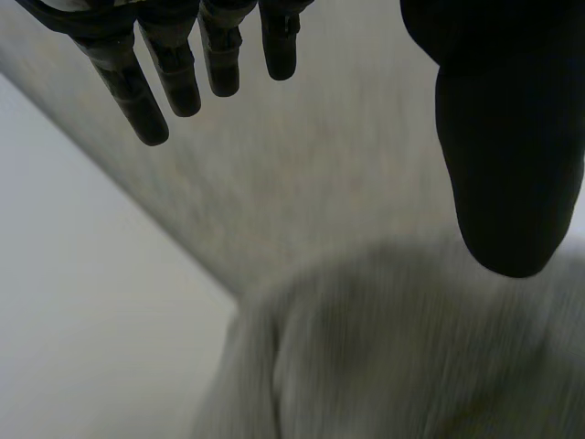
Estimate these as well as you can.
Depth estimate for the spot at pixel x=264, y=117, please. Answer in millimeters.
About 550 millimeters
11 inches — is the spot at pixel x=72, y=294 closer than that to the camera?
No
